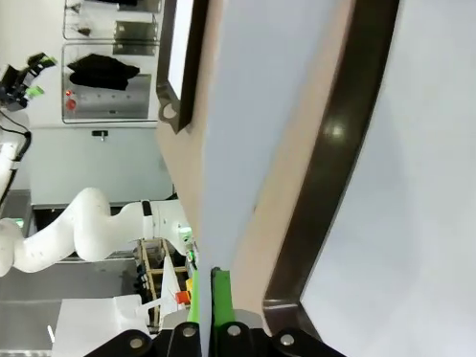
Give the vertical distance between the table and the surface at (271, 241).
0 mm
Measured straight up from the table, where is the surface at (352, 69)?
26 mm
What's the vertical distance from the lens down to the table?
187 mm
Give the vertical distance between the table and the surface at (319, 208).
20 mm
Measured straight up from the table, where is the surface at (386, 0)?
17 mm
